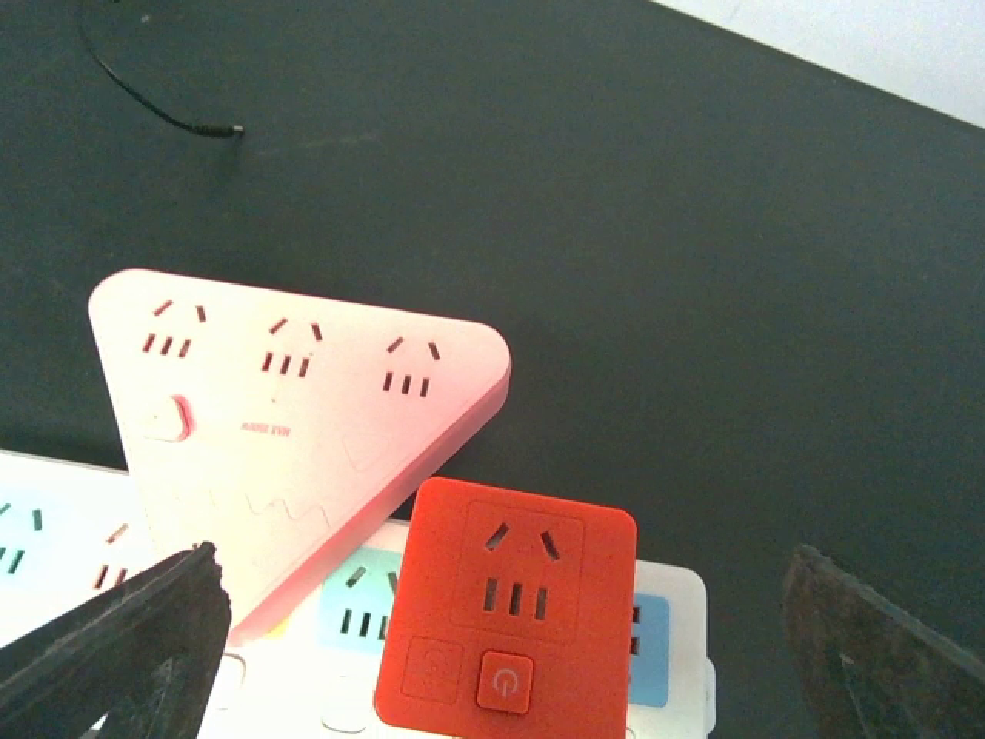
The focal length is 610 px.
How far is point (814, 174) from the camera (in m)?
0.337
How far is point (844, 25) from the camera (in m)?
0.389
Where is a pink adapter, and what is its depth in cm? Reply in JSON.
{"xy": [282, 416], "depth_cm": 19.0}
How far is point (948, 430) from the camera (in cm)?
27.1
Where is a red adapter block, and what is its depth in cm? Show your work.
Position in the image: (508, 645)
Edges: (395, 597), (630, 640)
Size in pixels = √((630 - 395)² + (640 - 597)²) = 239 px
Physical size ≈ 5.6 cm
Depth = focal length × physical size / size in pixels = 610 × 5.6 / 239 = 14.3 cm
